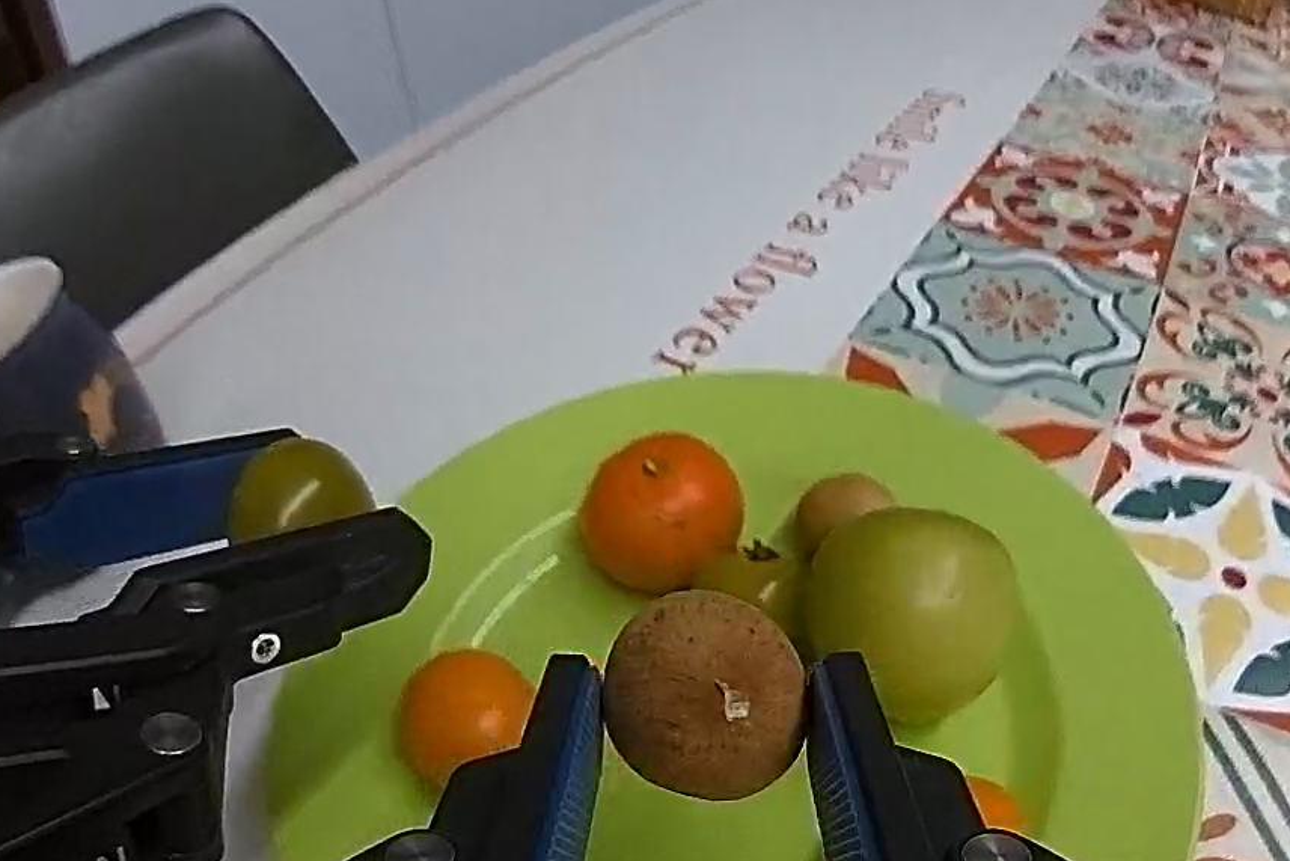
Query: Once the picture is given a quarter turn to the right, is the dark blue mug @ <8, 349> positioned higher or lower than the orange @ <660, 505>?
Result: Higher.
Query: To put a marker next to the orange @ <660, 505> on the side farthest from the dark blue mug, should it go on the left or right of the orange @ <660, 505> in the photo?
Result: Right.
